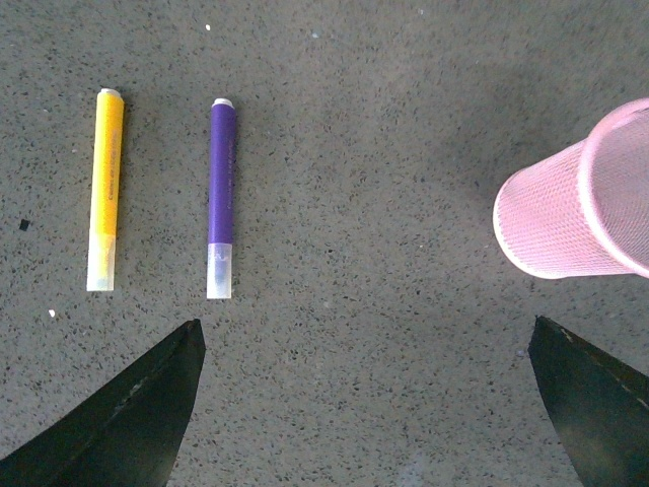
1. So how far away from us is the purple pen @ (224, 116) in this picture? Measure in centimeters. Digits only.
26.6
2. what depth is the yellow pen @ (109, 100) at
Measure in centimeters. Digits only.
26.1
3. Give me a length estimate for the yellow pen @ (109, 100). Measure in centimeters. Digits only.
13.0
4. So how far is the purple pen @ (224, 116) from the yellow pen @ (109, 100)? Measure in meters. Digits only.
0.075
